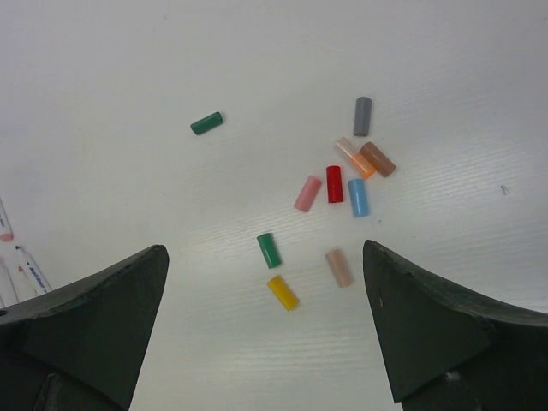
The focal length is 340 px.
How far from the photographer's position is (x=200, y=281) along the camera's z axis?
326 millimetres

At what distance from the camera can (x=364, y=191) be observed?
0.902 ft

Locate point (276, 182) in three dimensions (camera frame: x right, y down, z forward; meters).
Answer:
(0.001, -0.023, 0.306)

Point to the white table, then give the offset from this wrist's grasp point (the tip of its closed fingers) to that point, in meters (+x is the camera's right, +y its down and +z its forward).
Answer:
(128, 68), offset (-0.160, -0.175, 0.226)

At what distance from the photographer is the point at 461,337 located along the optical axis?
0.07 m

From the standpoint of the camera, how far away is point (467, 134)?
0.26 m

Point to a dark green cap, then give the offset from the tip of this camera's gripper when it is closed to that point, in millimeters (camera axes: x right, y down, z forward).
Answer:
(207,123), offset (-60, -101, 178)

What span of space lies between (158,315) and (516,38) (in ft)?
1.28

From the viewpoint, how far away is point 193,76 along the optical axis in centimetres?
34.4

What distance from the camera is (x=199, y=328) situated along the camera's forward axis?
1.062ft

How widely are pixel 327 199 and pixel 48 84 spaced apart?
38.3cm

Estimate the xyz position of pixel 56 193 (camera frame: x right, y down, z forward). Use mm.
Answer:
(-263, -17, 401)

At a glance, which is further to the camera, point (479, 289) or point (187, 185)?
point (187, 185)

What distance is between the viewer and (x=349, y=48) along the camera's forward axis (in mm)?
291

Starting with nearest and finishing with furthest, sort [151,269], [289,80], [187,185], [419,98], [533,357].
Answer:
1. [533,357]
2. [151,269]
3. [419,98]
4. [289,80]
5. [187,185]

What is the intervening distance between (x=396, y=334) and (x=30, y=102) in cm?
50.7

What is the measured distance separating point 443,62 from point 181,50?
0.824 feet

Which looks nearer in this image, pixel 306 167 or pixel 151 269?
pixel 151 269

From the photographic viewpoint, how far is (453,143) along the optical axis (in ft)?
0.85
